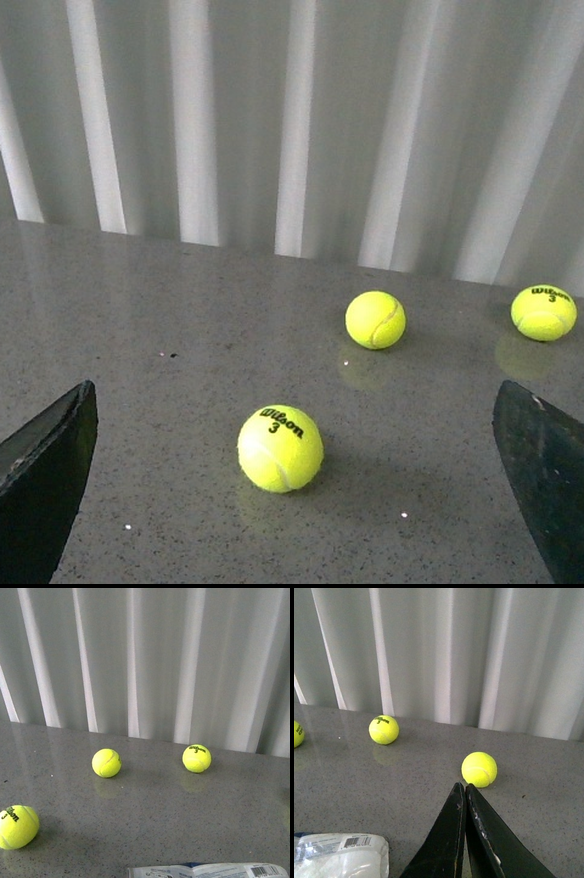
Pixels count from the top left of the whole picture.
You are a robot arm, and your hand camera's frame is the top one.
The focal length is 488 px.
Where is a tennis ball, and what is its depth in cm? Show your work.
Pixel: (281, 449)
Opposite edges: (280, 405), (280, 493)
Span in pixels = 493 - 405 = 88 px
Physical span ≈ 6.6 cm
Depth = focal length × physical span / span in pixels = 488 × 6.6 / 88 = 36.6 cm
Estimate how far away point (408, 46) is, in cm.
57.5
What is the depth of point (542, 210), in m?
0.646
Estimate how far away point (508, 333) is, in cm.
60.6
